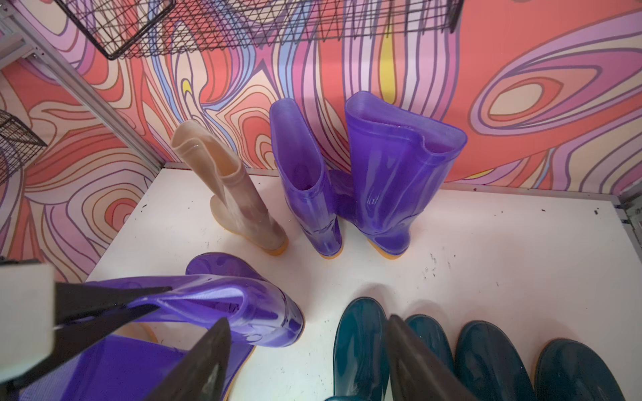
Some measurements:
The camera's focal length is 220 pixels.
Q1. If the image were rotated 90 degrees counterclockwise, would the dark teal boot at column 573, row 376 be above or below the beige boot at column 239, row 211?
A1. Above.

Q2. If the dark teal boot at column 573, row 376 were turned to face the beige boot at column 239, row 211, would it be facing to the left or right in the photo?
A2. Left.

